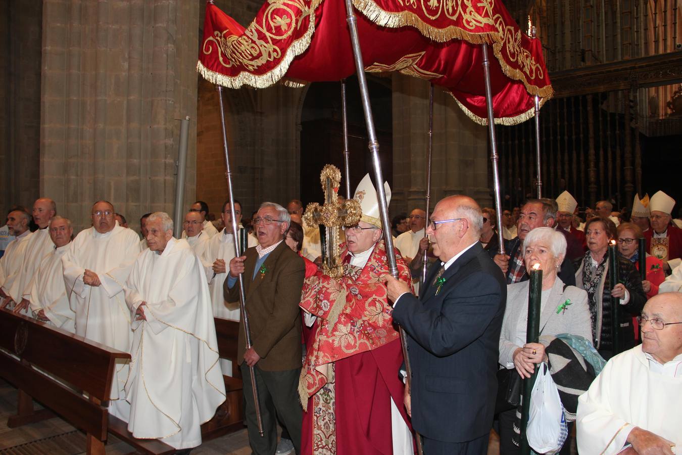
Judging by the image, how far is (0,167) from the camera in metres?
10.6

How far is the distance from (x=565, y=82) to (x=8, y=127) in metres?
11.0

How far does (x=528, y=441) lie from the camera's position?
2.43m

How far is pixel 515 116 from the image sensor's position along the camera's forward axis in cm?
462

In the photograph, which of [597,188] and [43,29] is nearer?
[43,29]

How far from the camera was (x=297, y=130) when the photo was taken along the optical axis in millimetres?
15023

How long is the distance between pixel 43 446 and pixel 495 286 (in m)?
3.78

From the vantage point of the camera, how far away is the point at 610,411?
7.12 feet

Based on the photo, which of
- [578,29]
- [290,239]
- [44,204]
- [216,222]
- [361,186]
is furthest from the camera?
[578,29]

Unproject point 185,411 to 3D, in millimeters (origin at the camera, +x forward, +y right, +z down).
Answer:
(3898, -1084, 1281)

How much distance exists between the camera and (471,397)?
93.9 inches

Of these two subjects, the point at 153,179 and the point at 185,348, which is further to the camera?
the point at 153,179

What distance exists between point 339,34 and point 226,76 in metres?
0.75

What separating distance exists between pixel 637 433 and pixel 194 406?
2.94 m

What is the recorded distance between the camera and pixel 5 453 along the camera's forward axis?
13.6 ft

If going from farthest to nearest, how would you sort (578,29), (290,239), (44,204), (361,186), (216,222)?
(578,29)
(216,222)
(44,204)
(290,239)
(361,186)

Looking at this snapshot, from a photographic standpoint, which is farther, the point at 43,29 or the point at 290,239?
the point at 43,29

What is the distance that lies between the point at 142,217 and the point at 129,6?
2491 millimetres

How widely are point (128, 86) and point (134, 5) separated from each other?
0.94 m

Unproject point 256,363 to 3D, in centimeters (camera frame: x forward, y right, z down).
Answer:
(363, -55, 88)

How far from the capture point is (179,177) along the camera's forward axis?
4023 mm

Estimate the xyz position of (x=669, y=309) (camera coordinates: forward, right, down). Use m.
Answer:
(2.11, 1.24, 0.31)

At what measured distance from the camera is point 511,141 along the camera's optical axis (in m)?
12.5
